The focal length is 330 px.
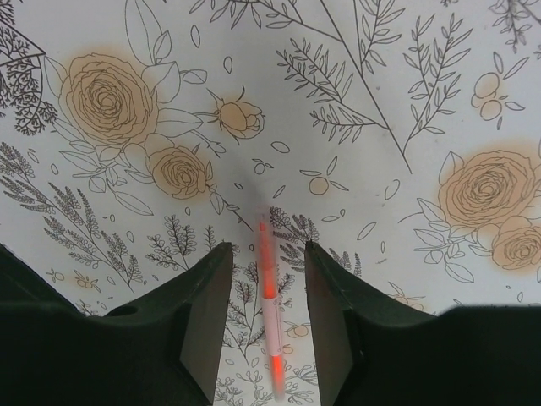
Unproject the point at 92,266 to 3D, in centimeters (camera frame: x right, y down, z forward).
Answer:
(-10.1, 3.4, 18.7)

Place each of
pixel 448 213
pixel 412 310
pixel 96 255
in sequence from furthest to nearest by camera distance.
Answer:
1. pixel 96 255
2. pixel 448 213
3. pixel 412 310

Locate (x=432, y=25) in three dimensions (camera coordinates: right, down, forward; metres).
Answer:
(0.059, -0.066, 0.119)

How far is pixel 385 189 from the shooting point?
6.03 inches

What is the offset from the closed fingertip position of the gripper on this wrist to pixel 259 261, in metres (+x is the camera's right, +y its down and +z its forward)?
(-0.004, 0.009, 0.021)

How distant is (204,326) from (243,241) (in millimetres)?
86

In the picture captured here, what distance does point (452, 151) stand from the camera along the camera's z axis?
14.2cm

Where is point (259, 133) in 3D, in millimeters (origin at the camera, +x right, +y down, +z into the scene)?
(-5, -32, 143)

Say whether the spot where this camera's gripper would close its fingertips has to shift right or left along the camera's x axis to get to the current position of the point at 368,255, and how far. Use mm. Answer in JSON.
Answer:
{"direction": "right", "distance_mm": 52}

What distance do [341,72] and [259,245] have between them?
8.8 cm

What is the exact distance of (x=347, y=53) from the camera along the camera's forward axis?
0.412 feet

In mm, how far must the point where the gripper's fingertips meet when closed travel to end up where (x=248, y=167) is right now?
38

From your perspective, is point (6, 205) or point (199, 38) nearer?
point (199, 38)

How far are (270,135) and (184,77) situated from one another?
4.2 centimetres

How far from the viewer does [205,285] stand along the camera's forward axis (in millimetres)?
93

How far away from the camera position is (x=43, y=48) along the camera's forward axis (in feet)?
0.429

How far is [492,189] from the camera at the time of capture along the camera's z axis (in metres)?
0.150

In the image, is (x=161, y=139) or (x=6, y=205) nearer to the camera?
(x=161, y=139)

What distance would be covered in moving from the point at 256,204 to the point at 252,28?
0.075 meters

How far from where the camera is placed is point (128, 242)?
0.177 metres

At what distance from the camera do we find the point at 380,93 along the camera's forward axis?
0.434 feet

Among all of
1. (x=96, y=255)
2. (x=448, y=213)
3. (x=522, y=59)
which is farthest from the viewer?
(x=96, y=255)

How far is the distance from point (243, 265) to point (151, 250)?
0.164 ft

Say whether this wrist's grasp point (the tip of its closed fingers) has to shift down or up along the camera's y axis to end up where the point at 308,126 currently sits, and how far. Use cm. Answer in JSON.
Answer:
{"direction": "up", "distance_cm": 5.3}

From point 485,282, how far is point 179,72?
185 millimetres

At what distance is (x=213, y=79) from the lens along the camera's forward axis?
0.133 m

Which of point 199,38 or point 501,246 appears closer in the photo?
point 199,38
